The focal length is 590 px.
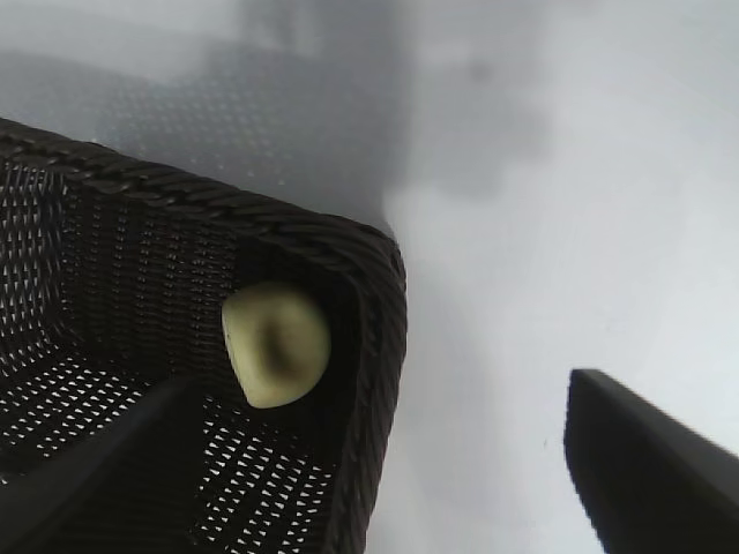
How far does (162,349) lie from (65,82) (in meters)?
0.166

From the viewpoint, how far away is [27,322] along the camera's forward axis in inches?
14.43

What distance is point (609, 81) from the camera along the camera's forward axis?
0.839 ft

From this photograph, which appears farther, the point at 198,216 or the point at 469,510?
the point at 469,510

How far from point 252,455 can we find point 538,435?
153 mm

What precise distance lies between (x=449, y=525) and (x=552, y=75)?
0.750 ft

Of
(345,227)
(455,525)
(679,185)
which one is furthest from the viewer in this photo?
(455,525)

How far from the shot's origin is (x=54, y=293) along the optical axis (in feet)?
1.221

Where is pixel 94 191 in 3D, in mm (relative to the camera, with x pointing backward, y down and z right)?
(-352, -43, -164)

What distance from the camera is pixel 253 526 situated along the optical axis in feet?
0.962

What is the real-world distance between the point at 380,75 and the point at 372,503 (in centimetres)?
19.2

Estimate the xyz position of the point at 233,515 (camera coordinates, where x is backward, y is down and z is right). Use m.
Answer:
(-0.298, 0.126, -0.070)

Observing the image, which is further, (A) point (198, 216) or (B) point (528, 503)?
(B) point (528, 503)

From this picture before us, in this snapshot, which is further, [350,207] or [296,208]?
[350,207]

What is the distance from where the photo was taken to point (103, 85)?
341 millimetres

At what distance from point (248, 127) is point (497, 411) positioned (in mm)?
194

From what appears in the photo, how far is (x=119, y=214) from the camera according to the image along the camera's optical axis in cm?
34.7

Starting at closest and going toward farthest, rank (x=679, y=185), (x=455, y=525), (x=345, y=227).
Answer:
(x=345, y=227)
(x=679, y=185)
(x=455, y=525)

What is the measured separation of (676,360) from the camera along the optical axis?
0.866 ft

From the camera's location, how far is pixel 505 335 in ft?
0.941

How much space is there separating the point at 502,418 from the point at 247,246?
0.525ft

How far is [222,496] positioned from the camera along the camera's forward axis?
30.6cm

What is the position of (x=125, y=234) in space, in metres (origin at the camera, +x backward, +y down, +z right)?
(-0.347, -0.017, -0.145)
